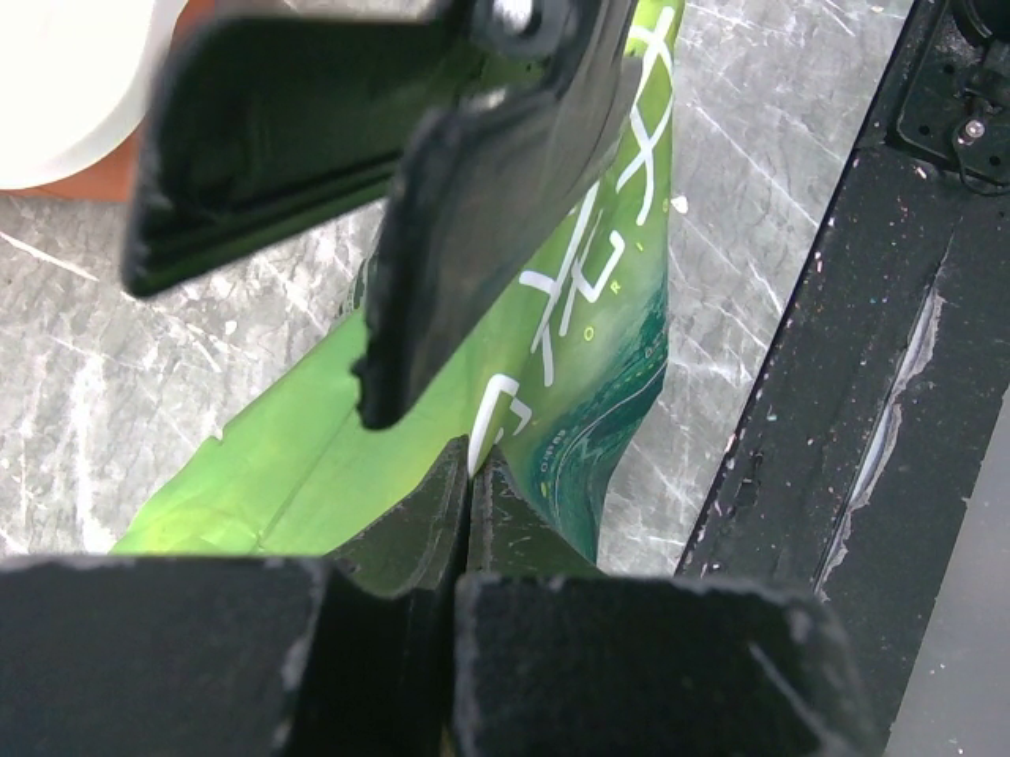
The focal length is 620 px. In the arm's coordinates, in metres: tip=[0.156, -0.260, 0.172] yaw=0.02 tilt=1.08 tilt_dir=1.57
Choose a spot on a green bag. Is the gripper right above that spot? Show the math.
Green bag: at (556, 379)
Where the gripper would land: (485, 481)
Error right in the image ≈ 0.019 m
Error up in the image ≈ 0.021 m
Image right, in the arm's axes = (cos(yaw), sin(yaw)) = (cos(0.02), sin(0.02)) = (1.000, 0.020)
Image up, in the arm's axes = (-sin(yaw), cos(yaw)) = (-0.020, 1.000)
Move = error right * image right + error up * image up = 0.019 * (1.000, 0.020) + 0.021 * (-0.020, 1.000) = (0.019, 0.021) m
Goal = tip + move = (0.156, -0.260) + (0.019, 0.021) = (0.175, -0.239) m
Length of the move = sqrt(0.019^2 + 0.021^2) = 0.028 m
Lined up (within 0.02 m)? 0.028 >= 0.02, so no
